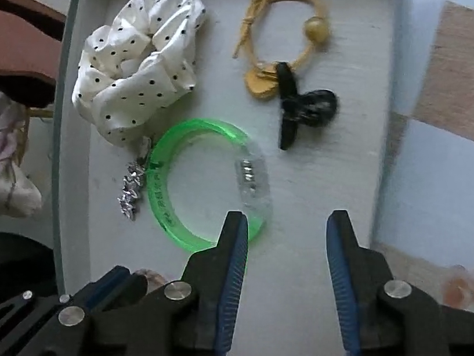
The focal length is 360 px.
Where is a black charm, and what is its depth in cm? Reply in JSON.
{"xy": [315, 107], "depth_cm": 17.1}
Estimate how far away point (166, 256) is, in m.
0.214
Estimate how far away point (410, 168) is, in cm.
17.3
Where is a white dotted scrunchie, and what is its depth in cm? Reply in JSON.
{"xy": [131, 84], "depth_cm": 16.7}
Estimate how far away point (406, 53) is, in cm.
17.3
